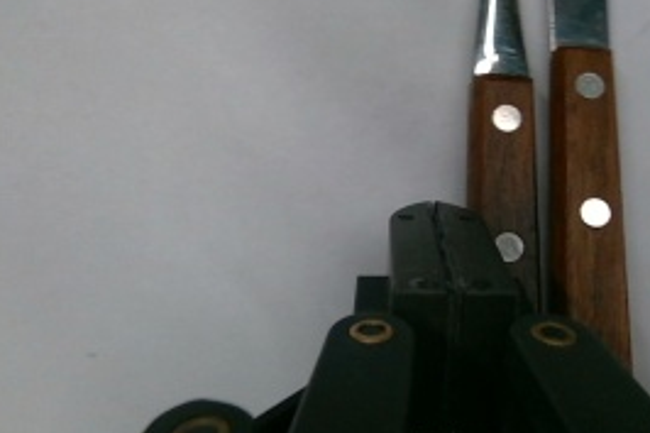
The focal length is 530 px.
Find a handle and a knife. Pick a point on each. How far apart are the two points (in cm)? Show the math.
Handle: pixel (502, 148), depth ≈ 9.9 cm
Knife: pixel (585, 216), depth ≈ 9.6 cm
Offset in the image plane ≈ 1.9 cm
Depth offset = 9.9 − 9.6 = 0.3 cm
Total distance = √(offset in the image plane² + depth offset²) = √(1.9² + 0.3²) = 1.9 cm
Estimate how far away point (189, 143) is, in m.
0.117
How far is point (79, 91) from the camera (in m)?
0.120
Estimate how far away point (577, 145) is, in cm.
10.2
